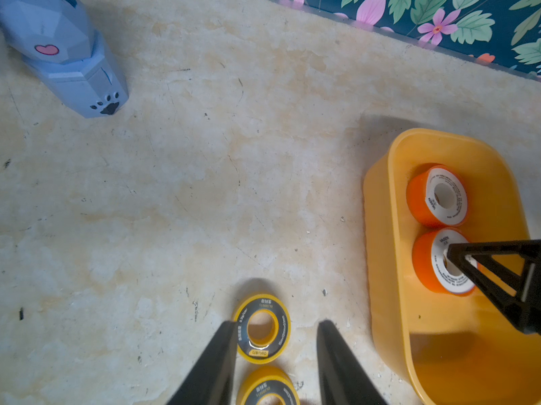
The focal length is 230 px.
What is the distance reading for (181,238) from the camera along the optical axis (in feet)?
0.750

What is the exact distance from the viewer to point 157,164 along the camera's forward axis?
242 mm

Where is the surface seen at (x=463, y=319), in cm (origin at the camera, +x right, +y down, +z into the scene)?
(22.6, 12.8, 25.3)

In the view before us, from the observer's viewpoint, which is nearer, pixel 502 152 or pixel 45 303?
pixel 45 303

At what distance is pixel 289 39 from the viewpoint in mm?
317

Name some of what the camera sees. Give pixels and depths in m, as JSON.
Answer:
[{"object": "black-and-yellow spool", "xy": [261, 328], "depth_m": 0.220}]

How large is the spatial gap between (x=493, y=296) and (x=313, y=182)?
18.2cm

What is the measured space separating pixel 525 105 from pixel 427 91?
0.211 meters

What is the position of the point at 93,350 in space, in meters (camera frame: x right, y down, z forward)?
(-0.147, 0.116, 0.196)

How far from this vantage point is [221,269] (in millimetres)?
228

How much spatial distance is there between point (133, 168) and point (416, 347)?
347 mm

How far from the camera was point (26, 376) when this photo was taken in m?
0.185

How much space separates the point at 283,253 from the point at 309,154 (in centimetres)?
11.8

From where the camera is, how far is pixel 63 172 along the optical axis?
0.738ft

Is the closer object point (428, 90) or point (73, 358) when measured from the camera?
point (73, 358)

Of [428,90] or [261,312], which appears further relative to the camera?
[428,90]

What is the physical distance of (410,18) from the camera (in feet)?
1.203

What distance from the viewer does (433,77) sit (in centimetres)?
35.3
